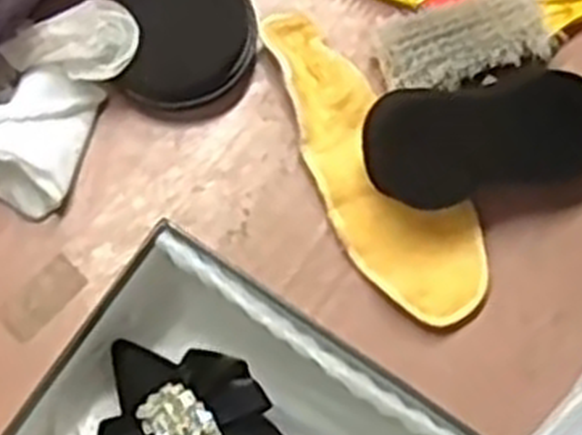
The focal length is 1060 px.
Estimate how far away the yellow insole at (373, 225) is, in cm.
60.4
